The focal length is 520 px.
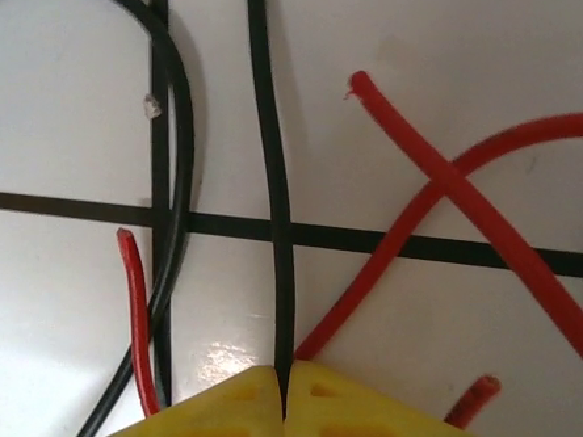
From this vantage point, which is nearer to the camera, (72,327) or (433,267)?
(433,267)

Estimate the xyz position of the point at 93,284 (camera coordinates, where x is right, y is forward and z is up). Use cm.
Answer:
(-4.0, 10.5, -1.3)

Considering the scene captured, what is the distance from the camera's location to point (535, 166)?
0.079 meters

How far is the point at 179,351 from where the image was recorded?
10.3 centimetres

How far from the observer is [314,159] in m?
0.087

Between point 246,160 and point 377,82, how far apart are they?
26 millimetres

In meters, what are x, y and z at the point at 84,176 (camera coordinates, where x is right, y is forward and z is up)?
(-0.041, 0.100, 0.008)

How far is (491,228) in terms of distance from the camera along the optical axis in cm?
8.1

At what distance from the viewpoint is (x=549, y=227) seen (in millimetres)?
80

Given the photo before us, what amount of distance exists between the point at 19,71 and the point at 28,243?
35 millimetres

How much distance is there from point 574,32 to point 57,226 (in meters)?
0.097

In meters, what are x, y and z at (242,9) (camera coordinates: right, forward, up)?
(-0.008, 0.085, 0.035)

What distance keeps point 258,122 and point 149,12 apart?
27 mm

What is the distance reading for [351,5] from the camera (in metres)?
0.081

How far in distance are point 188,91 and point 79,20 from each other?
0.026 meters

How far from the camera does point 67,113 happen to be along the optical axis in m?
0.098

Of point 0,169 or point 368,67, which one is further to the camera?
point 0,169

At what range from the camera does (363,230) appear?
88 mm

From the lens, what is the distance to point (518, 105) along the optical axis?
0.255 ft

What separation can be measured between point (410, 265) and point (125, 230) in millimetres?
53

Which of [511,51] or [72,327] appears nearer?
[511,51]
